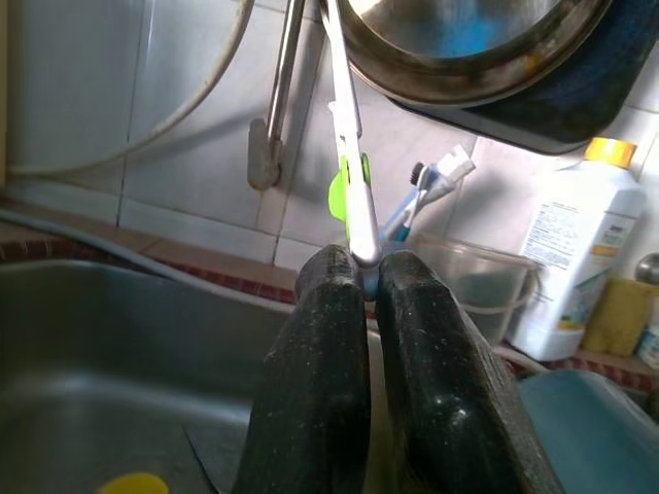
[request] Camera distance of the spot at column 29, row 254?
[reply] 38.1 centimetres
[request] Judging by depth only, is the toothbrush at column 350, row 154 nearer to the viewer than the spot at column 215, row 21? Reply YES or NO. If it isn't there, say NOT_FOUND.
[reply] YES
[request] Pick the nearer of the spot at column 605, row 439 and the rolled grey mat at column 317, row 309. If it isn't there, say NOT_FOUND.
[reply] NOT_FOUND
